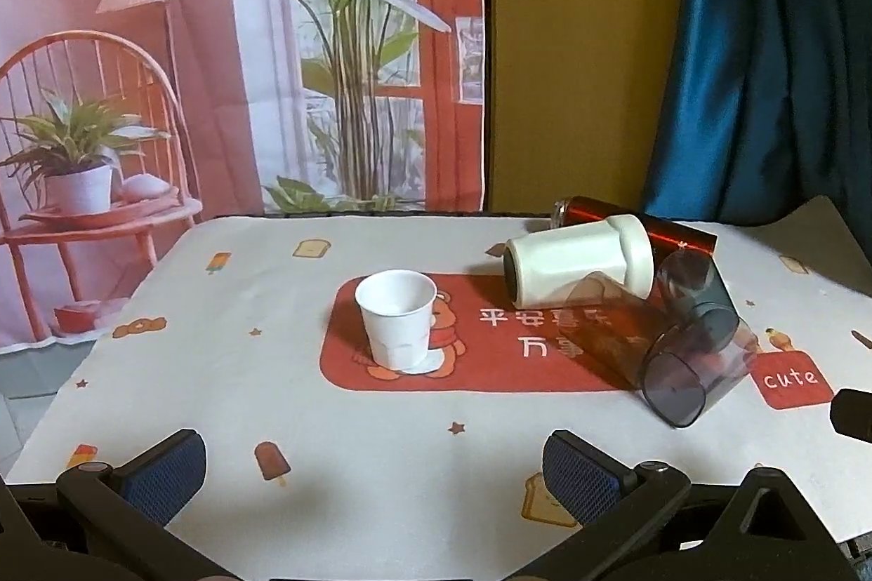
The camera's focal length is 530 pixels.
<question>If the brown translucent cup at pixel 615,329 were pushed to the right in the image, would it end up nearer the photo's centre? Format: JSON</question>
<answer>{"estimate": "no"}</answer>
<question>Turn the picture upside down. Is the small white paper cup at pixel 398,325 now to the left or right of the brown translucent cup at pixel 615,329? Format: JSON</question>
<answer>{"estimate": "right"}</answer>
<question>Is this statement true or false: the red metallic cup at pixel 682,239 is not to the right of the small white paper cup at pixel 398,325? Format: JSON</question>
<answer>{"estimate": "false"}</answer>
